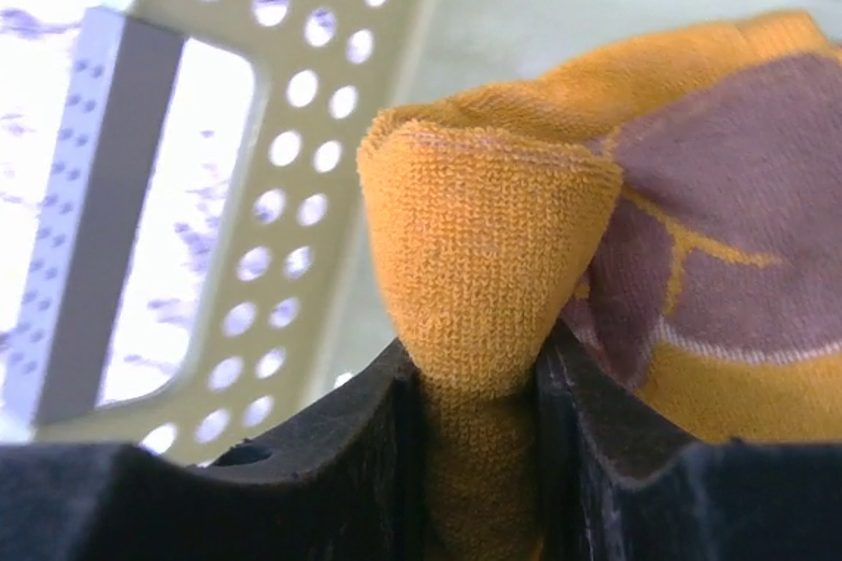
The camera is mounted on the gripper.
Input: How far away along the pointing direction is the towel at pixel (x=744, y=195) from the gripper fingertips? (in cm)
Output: 1.8 centimeters
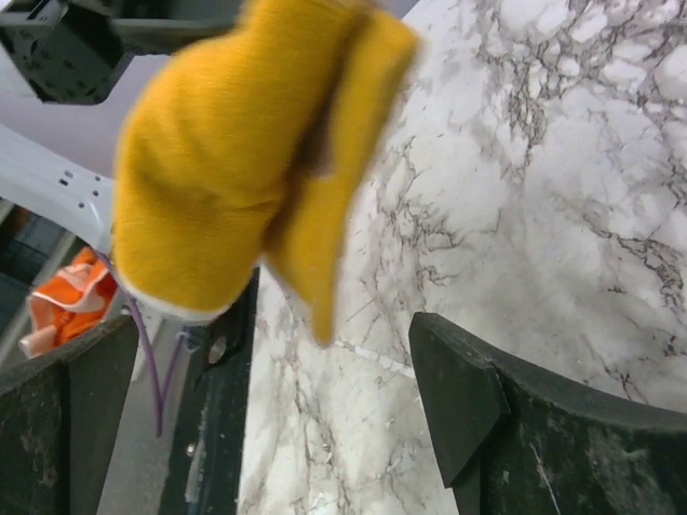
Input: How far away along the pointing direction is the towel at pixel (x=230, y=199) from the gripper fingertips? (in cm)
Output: 2.4 centimeters
